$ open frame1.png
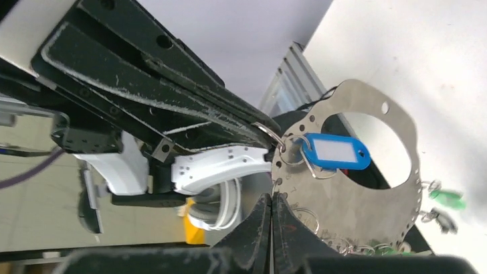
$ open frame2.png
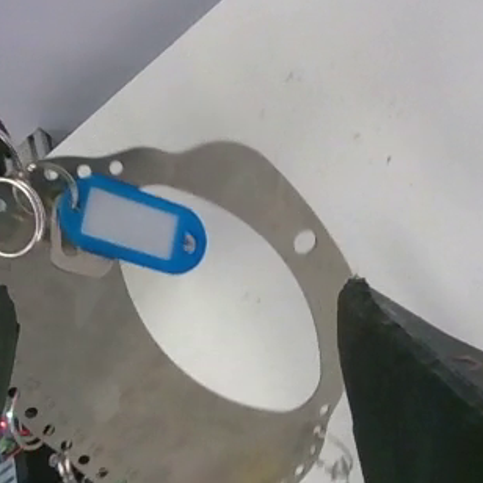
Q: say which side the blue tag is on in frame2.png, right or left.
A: left
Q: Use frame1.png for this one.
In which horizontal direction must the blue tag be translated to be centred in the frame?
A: left
